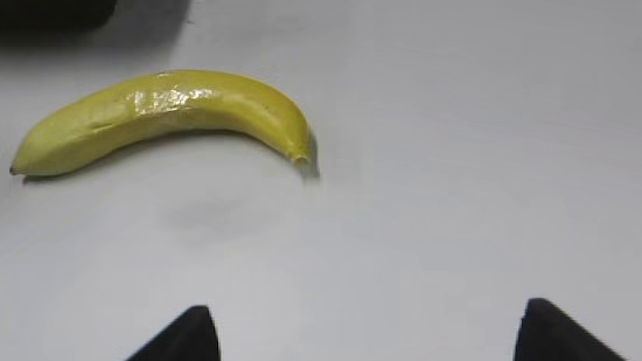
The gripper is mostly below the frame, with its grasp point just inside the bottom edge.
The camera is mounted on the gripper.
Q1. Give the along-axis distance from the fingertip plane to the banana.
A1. 25.7 cm

